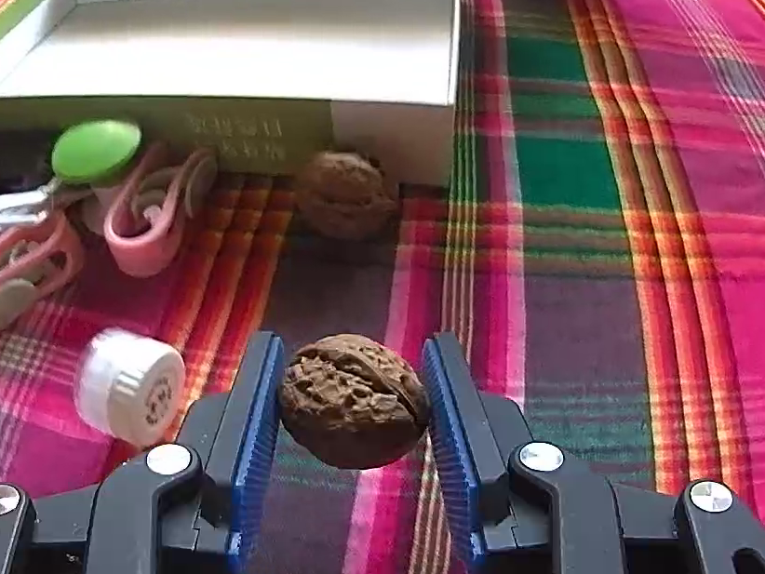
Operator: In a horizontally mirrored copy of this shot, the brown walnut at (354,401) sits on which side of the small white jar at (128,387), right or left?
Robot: Left.
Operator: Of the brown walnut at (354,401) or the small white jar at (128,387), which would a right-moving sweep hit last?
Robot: The brown walnut.
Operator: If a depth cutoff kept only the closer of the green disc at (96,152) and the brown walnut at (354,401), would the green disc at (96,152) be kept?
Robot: No.
